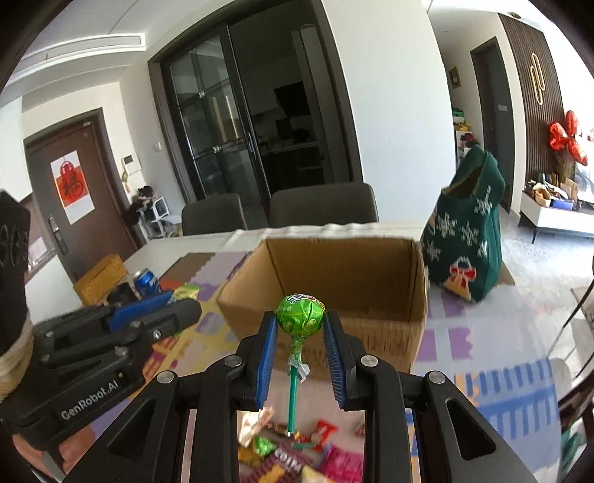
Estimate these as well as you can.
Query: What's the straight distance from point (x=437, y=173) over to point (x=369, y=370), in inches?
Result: 56.5 in
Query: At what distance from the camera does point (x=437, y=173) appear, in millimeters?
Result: 1134 mm
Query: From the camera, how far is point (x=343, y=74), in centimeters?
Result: 97.3 cm
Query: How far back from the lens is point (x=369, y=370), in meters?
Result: 0.070 m
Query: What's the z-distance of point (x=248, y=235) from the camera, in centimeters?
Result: 79.0 cm
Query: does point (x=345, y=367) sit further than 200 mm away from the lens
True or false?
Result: false
